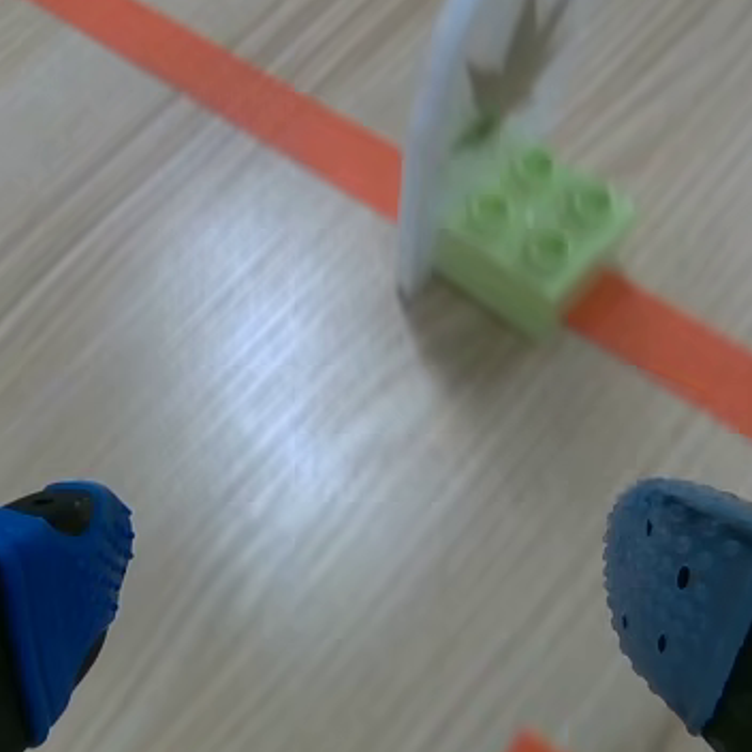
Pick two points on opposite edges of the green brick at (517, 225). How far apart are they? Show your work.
Actual size ~ 3.5 cm
Opposite edges: (471, 296), (559, 164)
Size in pixels = sqrt((559 - 471)**2 + (296 - 164)**2) = 159 px
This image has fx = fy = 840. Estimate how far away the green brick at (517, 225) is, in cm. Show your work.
Depth = focal length * actual size / size in pixels = 840 * 3.5 / 159 = 18.5 cm
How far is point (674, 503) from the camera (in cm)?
10.6
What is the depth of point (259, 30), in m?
0.250
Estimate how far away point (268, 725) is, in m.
0.173
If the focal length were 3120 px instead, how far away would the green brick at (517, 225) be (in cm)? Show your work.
Depth = focal length * actual size / size in pixels = 3120 * 3.5 / 159 = 68.7 cm
